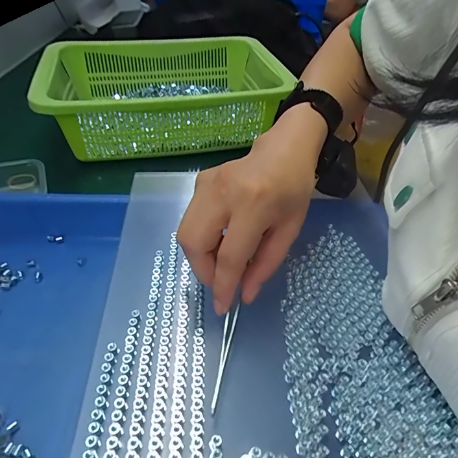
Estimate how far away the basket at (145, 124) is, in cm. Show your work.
Edge pixels: (27, 97), (292, 90)
True size ≈ 38.1 cm
Size in the image = √((292 - 27)² + (97 - 90)²) = 265 px
Focal length ≈ 370 px
Distance from the camera = focal length × true size / size in the image = 370 × 38.1 / 265 = 53.2 cm
